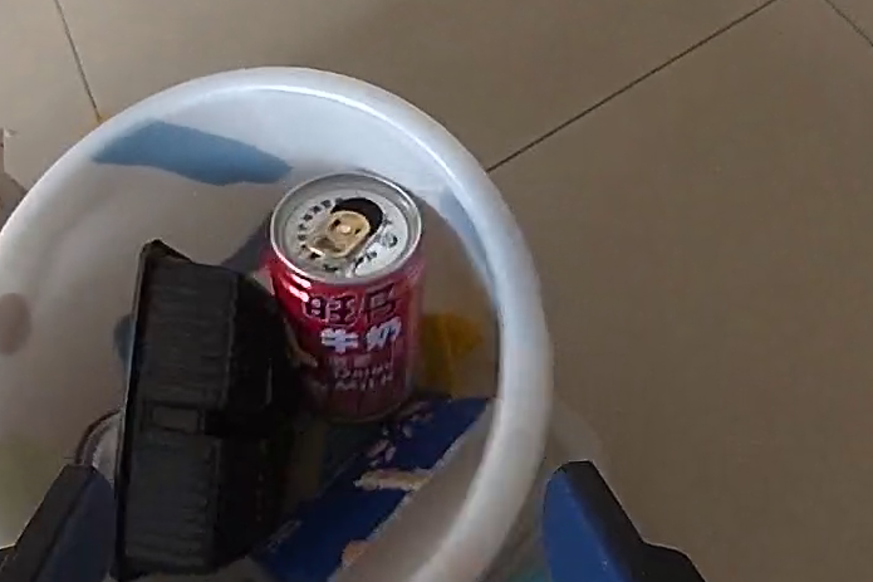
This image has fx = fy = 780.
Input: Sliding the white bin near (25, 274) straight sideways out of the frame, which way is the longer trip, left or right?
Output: right
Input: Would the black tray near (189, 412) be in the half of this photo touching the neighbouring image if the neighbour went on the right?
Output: no
